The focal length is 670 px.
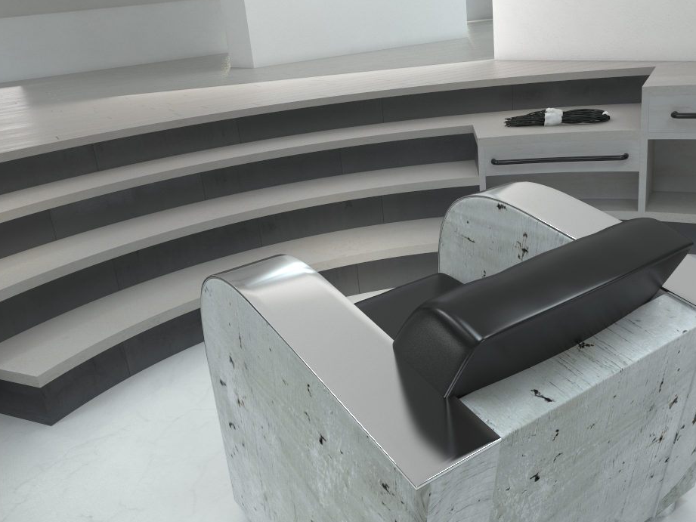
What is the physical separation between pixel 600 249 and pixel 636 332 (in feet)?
0.63

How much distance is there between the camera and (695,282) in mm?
1255

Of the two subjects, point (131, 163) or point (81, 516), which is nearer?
point (81, 516)

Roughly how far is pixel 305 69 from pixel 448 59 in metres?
1.26

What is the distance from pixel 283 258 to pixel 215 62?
312 inches

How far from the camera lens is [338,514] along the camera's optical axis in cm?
108

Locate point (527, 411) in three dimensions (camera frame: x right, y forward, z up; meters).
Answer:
(0.26, 0.97, -0.22)

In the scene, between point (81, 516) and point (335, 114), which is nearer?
point (81, 516)

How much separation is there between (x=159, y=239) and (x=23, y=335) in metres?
0.62

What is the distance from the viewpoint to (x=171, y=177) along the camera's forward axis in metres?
3.01

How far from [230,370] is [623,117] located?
2.39 metres

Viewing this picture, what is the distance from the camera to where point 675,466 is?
1370 mm

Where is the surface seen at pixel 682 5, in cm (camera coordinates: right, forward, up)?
(163, 324, 124)

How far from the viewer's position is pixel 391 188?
3005mm

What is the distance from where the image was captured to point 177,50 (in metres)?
11.1

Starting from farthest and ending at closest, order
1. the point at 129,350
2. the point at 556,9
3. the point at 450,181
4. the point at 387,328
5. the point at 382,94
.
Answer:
the point at 556,9 → the point at 382,94 → the point at 450,181 → the point at 129,350 → the point at 387,328

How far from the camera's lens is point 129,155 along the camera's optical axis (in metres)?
3.22

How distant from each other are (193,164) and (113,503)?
173 cm

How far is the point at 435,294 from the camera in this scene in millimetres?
1629

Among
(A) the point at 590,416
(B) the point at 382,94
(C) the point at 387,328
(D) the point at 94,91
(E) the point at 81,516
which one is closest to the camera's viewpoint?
(A) the point at 590,416

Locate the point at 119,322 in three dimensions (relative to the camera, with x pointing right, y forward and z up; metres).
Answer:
(-0.79, 2.32, -0.21)

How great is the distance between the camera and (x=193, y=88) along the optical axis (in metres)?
4.98

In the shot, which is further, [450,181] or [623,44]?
[623,44]
